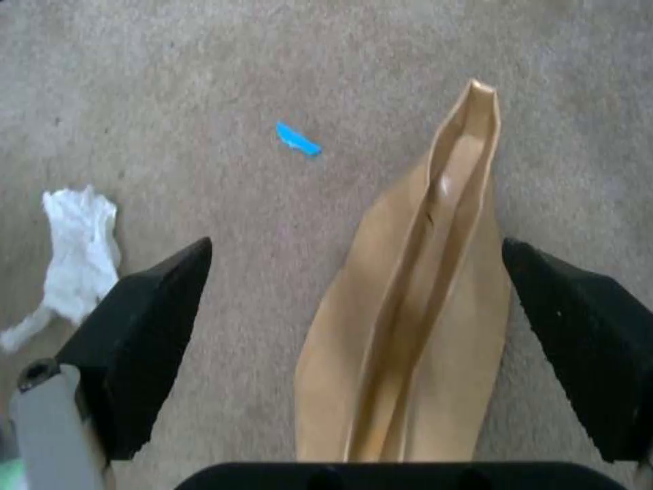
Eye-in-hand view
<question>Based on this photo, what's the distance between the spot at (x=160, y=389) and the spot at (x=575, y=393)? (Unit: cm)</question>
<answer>11</answer>
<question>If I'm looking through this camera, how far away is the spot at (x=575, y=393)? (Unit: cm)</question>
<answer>8</answer>
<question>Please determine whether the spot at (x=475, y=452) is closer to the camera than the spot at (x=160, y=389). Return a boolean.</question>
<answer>false</answer>
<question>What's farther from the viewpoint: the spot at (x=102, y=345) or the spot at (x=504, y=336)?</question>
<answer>spot at (x=504, y=336)</answer>
